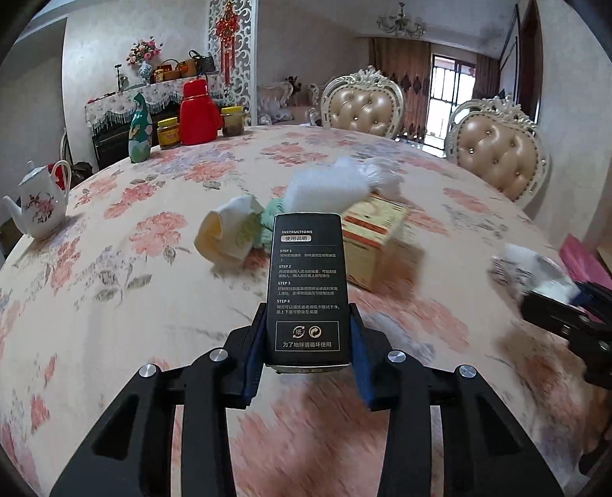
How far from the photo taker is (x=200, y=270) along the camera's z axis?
23.1 cm

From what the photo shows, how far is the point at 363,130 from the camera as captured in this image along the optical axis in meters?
1.230

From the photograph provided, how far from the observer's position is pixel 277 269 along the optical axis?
0.118 metres

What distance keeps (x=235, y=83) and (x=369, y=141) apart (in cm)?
219.1

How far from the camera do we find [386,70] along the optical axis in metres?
4.156

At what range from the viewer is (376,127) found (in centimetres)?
118.6

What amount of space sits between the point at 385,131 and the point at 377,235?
122.8cm

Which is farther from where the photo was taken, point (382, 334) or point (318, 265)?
point (318, 265)

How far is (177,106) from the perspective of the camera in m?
1.921

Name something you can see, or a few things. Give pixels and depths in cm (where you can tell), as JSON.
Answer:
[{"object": "black carton", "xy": [308, 283], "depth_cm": 11.4}, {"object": "green bottle", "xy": [140, 129], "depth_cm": 55.9}, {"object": "floral table", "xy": [150, 306], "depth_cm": 18.8}, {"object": "folded cream wrapper", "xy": [228, 232], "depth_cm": 22.1}, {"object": "white teapot", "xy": [39, 207]}, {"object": "red thermos", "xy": [198, 113], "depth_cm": 65.9}]

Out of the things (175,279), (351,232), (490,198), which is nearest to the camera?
(351,232)

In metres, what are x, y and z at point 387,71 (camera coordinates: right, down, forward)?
(1.842, -4.075, 4.161)

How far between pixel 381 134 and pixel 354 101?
0.881 ft

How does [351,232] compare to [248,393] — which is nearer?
[248,393]

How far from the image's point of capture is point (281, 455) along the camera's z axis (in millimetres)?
103

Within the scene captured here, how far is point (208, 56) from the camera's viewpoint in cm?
193.3

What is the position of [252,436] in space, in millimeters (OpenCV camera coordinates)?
(-33, 115, 111)

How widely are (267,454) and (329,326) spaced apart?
94 mm
